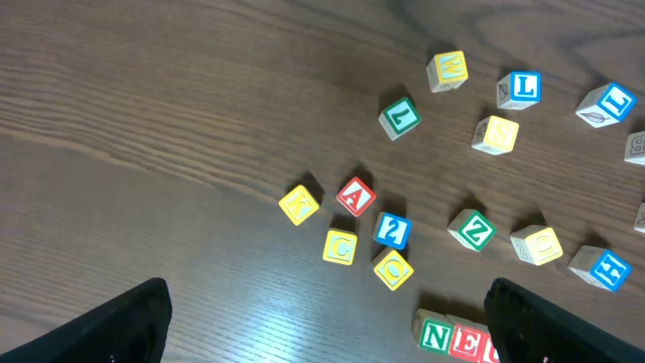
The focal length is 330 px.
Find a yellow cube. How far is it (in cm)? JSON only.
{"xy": [298, 205], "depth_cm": 32.7}
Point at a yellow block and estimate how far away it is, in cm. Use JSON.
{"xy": [339, 252], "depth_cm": 32.4}
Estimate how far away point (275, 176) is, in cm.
35.9
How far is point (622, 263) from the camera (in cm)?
31.6
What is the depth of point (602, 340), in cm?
6.1
